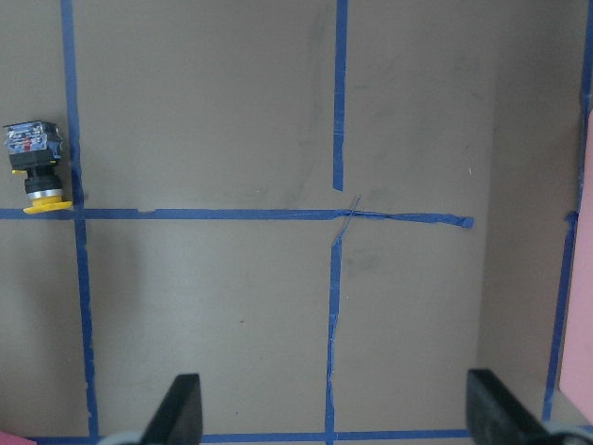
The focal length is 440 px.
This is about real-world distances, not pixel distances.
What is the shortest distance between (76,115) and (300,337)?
296 mm

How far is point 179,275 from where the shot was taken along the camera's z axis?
42.1 cm

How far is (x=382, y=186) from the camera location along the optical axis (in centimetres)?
41.6

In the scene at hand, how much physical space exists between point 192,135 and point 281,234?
0.404 feet

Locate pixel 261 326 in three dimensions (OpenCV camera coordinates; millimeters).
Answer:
(-35, 104, 433)

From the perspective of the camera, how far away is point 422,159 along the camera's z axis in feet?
1.356

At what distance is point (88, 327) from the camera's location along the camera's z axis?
1.394 ft

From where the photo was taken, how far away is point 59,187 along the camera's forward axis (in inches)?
15.09

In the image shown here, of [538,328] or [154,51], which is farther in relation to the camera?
[538,328]

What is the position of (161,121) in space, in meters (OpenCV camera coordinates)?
(-0.122, -0.091, 0.397)

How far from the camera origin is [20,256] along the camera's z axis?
411 millimetres

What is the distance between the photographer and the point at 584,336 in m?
0.416

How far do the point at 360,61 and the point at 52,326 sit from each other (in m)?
0.386

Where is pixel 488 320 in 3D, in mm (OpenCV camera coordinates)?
(195, 100, 443)

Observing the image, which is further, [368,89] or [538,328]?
[538,328]

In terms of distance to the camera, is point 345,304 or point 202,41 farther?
point 345,304

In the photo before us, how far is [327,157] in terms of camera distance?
1.342ft

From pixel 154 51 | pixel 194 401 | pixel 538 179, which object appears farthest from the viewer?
pixel 538 179

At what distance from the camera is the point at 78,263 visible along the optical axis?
414mm

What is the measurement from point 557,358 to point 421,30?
1.180 ft

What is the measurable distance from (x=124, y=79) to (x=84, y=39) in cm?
4.7

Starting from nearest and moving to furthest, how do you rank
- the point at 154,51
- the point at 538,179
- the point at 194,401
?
the point at 194,401 < the point at 154,51 < the point at 538,179

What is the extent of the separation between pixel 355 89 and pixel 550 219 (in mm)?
231
